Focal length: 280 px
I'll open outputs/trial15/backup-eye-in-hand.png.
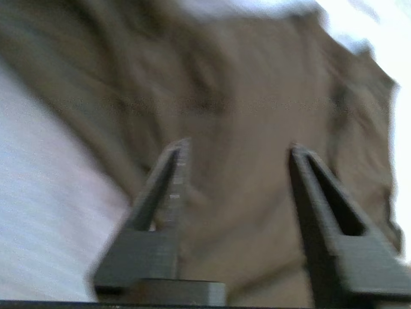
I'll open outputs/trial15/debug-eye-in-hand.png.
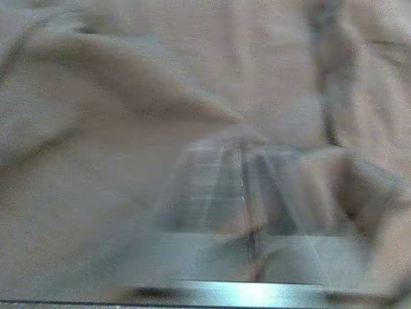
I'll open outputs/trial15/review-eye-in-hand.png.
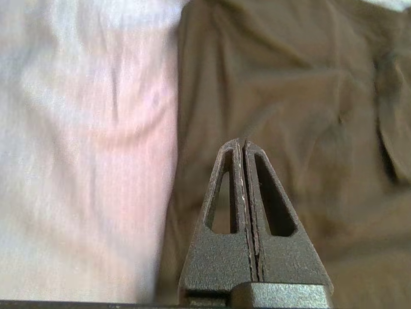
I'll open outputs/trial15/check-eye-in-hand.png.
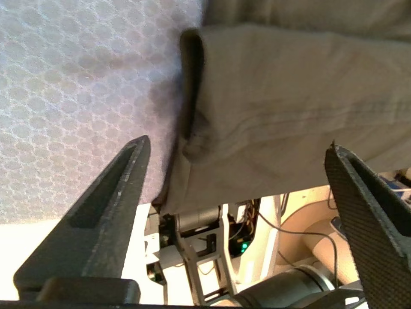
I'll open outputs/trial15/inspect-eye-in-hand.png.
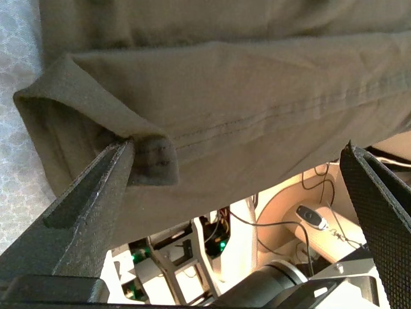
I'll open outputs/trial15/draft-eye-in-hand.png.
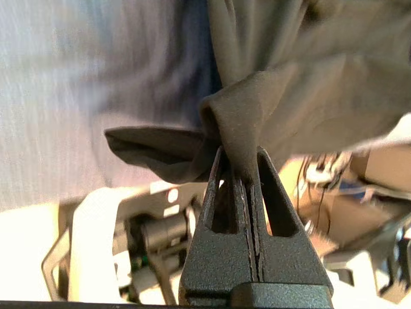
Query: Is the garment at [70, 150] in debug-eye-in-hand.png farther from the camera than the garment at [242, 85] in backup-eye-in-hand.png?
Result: No.
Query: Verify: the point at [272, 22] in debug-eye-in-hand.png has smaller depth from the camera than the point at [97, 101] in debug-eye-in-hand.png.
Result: No.
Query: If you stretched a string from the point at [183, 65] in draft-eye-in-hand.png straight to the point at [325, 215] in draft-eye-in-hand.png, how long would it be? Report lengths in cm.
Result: Around 133.6 cm.
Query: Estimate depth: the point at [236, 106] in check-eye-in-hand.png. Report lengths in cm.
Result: Around 14.5 cm.
